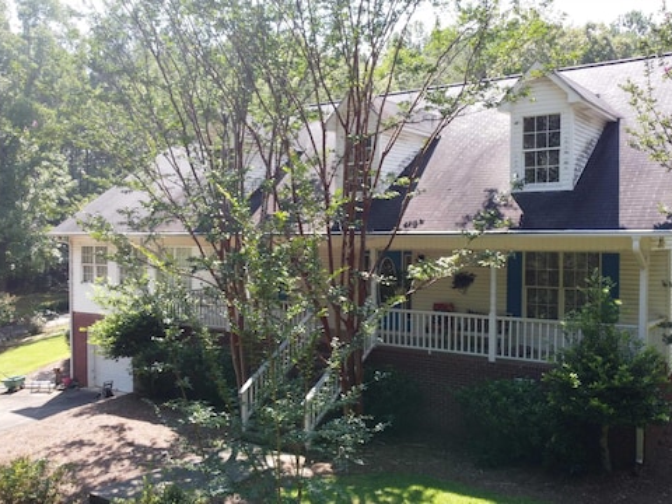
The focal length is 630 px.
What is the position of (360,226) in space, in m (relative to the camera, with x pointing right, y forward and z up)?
(0.46, 11.77, 0.49)

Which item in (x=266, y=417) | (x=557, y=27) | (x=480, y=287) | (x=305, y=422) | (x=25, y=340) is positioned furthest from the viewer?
(x=25, y=340)

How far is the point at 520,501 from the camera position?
892 centimetres

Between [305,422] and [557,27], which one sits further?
[557,27]

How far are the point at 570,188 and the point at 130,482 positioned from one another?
9520 mm

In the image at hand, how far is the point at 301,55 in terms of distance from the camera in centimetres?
1168

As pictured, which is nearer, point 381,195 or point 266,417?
point 266,417

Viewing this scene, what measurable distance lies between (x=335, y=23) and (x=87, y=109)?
19.3 ft

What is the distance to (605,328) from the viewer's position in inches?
380

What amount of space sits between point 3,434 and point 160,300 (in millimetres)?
6618

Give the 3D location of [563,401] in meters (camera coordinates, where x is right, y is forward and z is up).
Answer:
(3.48, 9.49, -2.28)

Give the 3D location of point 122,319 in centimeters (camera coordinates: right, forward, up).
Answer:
(-522, 1545, -166)

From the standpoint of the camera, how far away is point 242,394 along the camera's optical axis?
450 inches

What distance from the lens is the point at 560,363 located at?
32.1 feet

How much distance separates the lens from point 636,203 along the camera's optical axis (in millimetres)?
10765

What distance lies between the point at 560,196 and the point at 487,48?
3121 mm

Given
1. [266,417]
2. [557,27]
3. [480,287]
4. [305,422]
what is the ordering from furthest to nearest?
[480,287], [557,27], [305,422], [266,417]

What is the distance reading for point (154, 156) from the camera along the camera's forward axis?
13003mm

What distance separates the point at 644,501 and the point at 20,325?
103 feet

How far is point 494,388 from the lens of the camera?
35.0 feet

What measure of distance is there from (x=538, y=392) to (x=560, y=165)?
4480mm

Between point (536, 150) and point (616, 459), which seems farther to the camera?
point (536, 150)

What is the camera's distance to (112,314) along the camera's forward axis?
52.1 ft
